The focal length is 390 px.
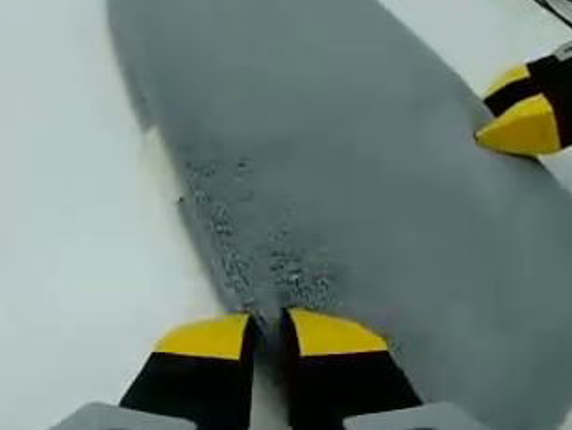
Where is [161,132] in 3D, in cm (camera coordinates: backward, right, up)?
(-16.1, -5.4, 3.4)

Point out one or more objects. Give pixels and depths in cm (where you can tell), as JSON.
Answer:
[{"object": "black cable", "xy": [567, 12]}, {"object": "grey towel", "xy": [334, 130], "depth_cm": 17.2}]

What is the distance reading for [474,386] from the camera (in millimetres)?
120

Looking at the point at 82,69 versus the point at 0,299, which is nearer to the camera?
the point at 0,299

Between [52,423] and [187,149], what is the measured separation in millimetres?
118

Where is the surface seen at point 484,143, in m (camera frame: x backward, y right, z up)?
(-0.195, 0.109, 0.035)

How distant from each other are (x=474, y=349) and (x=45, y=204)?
17.6cm

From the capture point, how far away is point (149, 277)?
5.42 inches

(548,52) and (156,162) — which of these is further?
(548,52)

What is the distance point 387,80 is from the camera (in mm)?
201

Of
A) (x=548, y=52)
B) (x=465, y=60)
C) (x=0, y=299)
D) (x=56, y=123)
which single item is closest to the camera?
(x=0, y=299)

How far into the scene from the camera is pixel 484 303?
0.140m

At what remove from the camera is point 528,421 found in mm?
114

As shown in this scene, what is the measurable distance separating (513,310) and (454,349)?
0.116 feet

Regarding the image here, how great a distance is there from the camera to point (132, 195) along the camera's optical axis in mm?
153

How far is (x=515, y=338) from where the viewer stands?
0.133 metres

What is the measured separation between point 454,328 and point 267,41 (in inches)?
6.56

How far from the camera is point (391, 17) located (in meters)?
0.244
